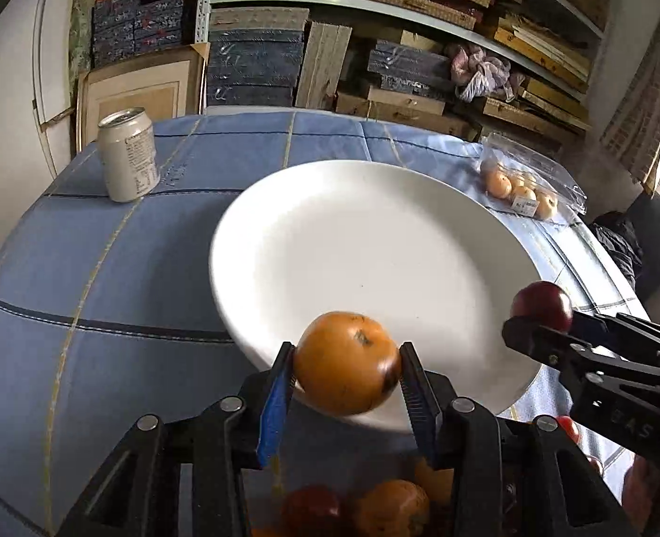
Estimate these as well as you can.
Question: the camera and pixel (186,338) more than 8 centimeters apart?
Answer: Yes.

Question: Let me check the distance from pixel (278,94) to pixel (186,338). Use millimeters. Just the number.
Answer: 1182

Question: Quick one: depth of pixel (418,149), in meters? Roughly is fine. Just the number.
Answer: 0.42

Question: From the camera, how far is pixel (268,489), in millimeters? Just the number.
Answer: 115

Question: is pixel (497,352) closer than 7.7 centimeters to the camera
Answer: No.

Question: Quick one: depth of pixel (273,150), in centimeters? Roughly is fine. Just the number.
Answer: 35

